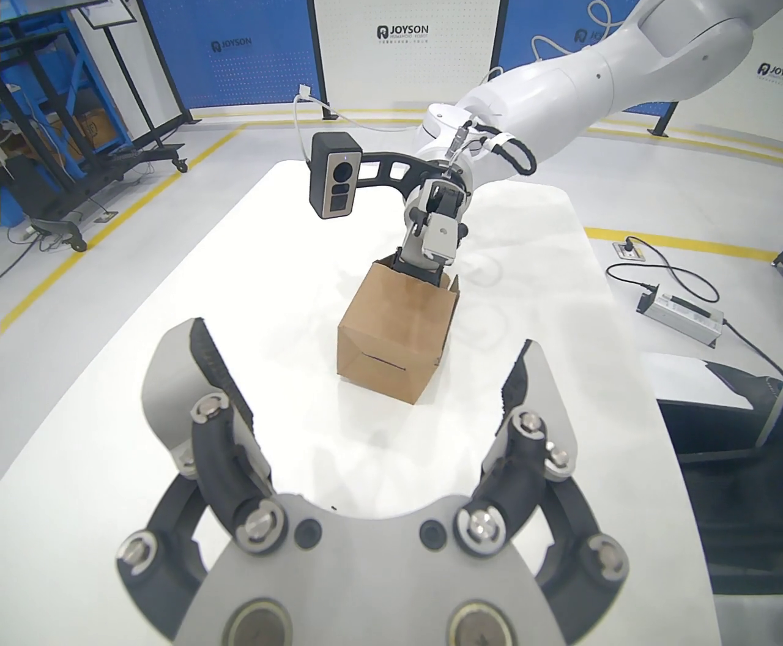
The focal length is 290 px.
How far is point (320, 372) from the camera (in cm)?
29.9
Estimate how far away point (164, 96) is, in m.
2.716
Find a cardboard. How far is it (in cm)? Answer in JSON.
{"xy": [393, 330], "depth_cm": 22.8}
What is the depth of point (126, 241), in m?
1.585
